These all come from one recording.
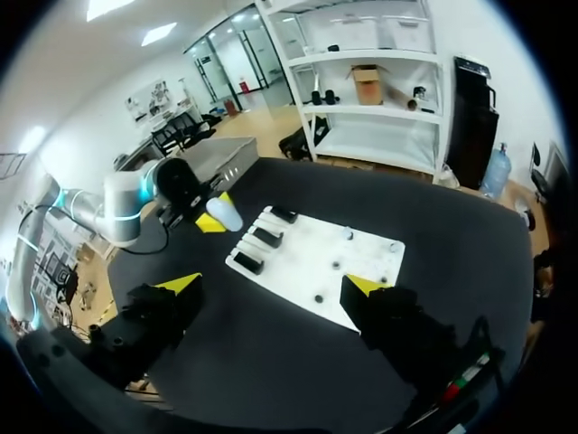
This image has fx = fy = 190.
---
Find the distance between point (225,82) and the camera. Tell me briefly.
Point (225,82) appears at a camera distance of 361.6cm.
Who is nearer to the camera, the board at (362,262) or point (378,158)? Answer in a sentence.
Out of the board at (362,262) and point (378,158), closest to the camera is the board at (362,262).
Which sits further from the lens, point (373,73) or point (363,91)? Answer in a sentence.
Measured from the camera, the farther of point (363,91) and point (373,73) is point (363,91).
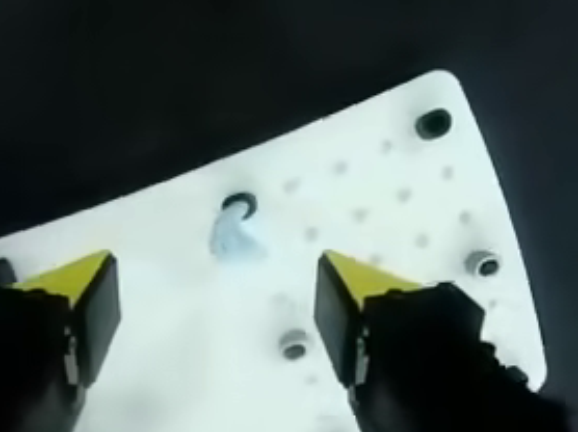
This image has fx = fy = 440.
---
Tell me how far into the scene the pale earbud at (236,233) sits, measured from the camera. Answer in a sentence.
In this image, the depth of the pale earbud at (236,233) is roughly 17.3cm.
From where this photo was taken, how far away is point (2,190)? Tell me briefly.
The range from the camera to point (2,190) is 18.1cm.
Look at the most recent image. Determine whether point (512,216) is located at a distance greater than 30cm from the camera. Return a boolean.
false
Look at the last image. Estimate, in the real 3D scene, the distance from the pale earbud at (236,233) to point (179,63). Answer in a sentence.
Point (179,63) lies at a distance from the pale earbud at (236,233) of about 7.6cm.
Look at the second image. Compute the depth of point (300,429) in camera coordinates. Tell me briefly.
Point (300,429) sits 18.0cm from the camera.
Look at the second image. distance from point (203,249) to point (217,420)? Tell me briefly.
The distance of point (203,249) from point (217,420) is about 8.0cm.
